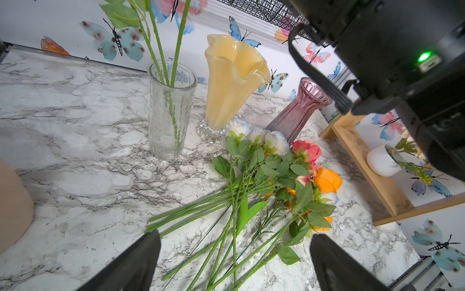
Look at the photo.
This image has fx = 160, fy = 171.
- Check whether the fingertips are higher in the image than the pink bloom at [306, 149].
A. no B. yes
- A
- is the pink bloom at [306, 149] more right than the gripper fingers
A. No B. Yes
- B
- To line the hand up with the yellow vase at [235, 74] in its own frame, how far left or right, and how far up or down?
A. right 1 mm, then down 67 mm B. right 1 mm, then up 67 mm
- B
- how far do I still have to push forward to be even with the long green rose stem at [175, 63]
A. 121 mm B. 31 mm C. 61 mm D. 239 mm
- D
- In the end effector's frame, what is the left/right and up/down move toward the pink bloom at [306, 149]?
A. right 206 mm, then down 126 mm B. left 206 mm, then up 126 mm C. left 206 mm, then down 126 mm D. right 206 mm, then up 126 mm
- A
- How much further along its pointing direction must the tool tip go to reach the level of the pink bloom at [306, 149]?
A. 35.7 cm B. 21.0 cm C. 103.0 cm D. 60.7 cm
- A
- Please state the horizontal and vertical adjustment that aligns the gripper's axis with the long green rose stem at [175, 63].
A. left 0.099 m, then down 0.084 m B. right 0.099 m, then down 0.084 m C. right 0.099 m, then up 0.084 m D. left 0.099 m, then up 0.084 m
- D
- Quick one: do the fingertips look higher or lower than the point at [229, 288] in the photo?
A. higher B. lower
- A
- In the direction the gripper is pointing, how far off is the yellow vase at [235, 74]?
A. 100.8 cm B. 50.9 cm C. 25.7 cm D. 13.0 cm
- C
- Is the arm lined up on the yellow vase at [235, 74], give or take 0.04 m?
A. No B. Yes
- A
